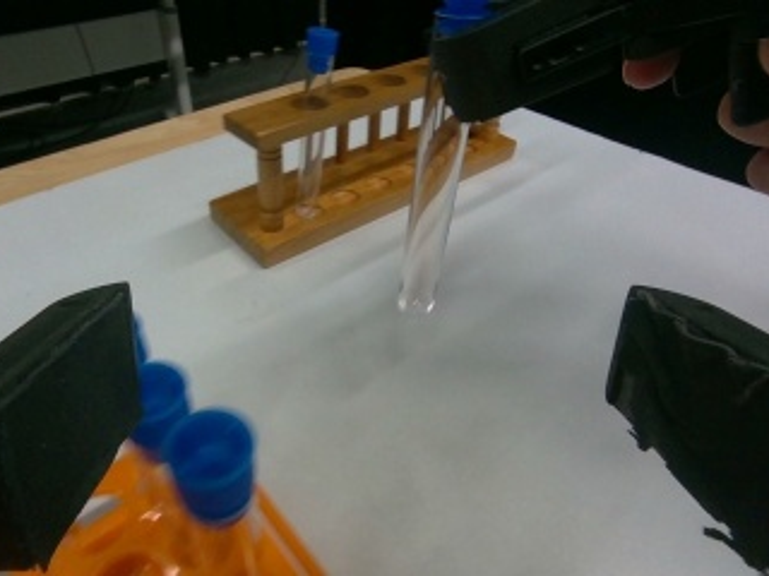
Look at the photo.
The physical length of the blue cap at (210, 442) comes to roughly 2.1 cm.
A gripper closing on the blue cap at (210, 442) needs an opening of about 1.4 cm.
